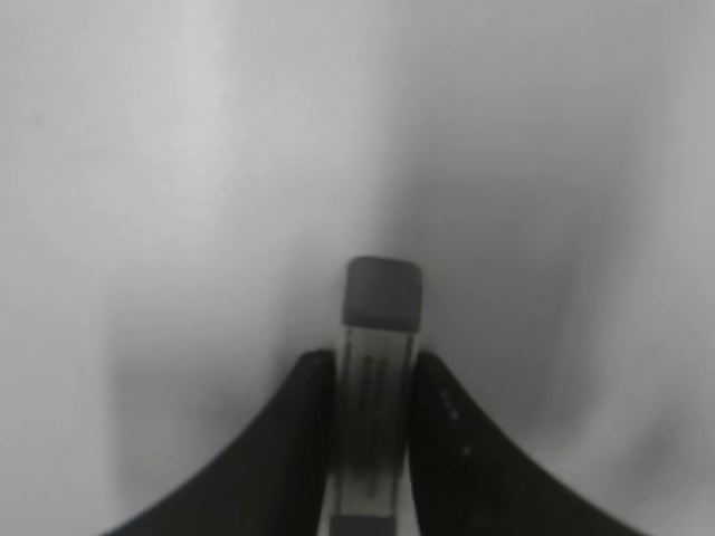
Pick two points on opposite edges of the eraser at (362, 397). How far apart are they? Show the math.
Actual size ~ 1.4 cm
Opposite edges: (338, 395), (407, 401)
Apparent size = sqrt((407 - 338)**2 + (401 - 395)**2) = 69 px
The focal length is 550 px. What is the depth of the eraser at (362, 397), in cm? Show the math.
Distance = focal length * actual size / apparent size = 550 * 1.4 / 69 = 11.2 cm
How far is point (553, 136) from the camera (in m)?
0.105
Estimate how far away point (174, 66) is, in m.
0.100
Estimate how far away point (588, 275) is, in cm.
11.5
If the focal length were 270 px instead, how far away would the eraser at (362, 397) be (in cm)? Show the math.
Distance = focal length * actual size / apparent size = 270 * 1.4 / 69 = 5.5 cm
